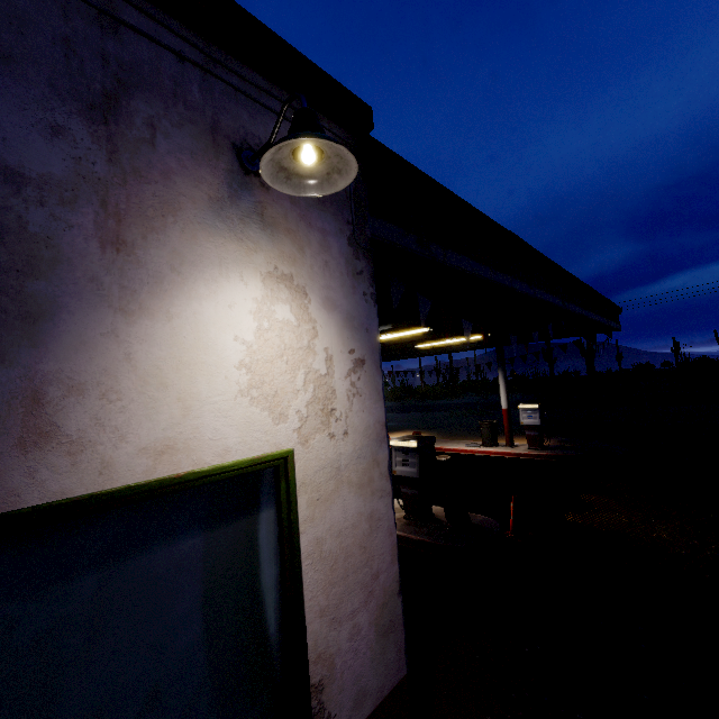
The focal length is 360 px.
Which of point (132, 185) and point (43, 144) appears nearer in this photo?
point (43, 144)

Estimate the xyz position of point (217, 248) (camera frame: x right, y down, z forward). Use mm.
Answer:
(-738, -574, 1866)

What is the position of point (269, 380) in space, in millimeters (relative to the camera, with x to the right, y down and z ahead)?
(-505, 116, 2008)

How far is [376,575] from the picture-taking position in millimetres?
2465

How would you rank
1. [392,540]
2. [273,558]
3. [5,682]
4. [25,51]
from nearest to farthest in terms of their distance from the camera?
[5,682] → [25,51] → [273,558] → [392,540]

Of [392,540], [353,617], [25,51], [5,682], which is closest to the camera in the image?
[5,682]

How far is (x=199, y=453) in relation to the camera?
5.55ft

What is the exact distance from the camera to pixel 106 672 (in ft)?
4.58

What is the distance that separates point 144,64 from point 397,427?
21038 mm

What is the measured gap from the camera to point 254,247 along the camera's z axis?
80.0 inches

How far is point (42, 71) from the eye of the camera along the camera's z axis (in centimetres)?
141

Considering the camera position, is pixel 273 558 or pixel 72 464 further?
pixel 273 558

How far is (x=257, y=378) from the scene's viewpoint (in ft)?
6.42

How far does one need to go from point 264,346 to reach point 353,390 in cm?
74

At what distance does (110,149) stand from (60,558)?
65.4 inches

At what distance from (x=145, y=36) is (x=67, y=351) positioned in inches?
60.5

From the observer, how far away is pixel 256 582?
188 centimetres

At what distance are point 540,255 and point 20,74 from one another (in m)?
6.31

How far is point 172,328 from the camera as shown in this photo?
1.66m

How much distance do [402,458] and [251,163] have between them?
19.6 ft

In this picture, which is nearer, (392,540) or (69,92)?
(69,92)

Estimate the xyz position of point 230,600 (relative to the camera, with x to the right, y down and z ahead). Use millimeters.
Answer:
(-636, 1191, 1776)

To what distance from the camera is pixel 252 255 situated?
79.3 inches
